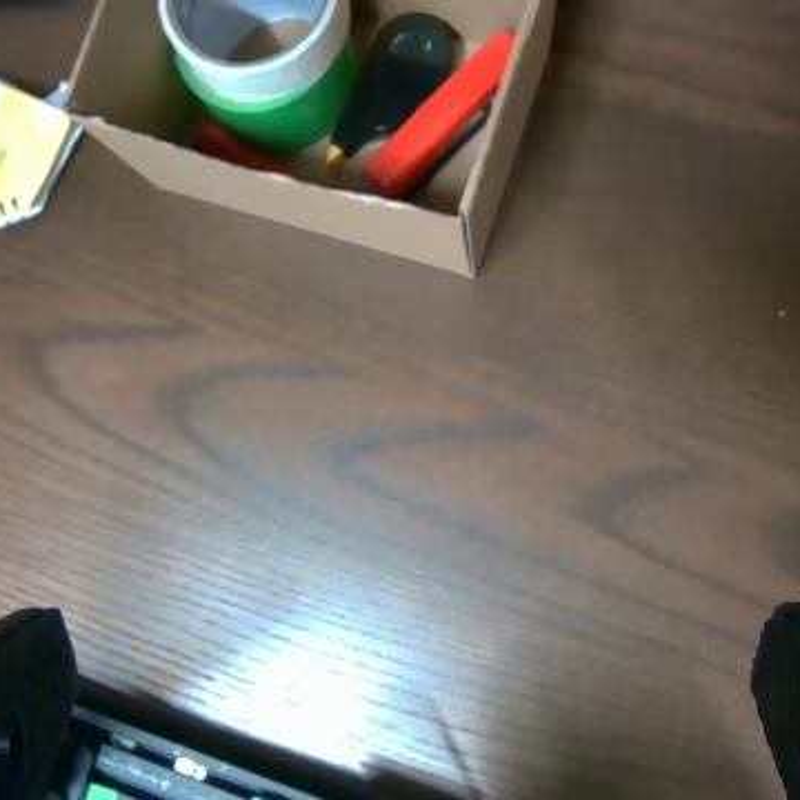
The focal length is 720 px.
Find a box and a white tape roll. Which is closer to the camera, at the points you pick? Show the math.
Box: pixel (136, 110), depth ~ 36.1 cm
White tape roll: pixel (254, 81), depth ~ 31.8 cm
Depths: 31.8 < 36.1
Answer: white tape roll
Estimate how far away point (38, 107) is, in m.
0.414
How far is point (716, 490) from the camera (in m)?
0.360
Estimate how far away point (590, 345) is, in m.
0.376
